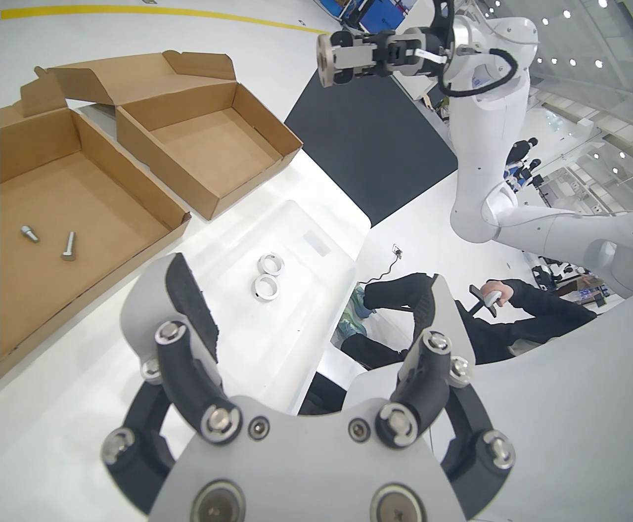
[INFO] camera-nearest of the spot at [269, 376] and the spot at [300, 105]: The spot at [269, 376]
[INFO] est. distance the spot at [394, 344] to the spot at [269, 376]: 148.4 centimetres
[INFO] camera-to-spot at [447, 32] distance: 27.2 centimetres
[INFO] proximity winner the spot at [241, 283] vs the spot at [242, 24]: The spot at [241, 283]
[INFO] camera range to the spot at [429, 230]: 305.6 centimetres
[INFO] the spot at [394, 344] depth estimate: 164.3 centimetres
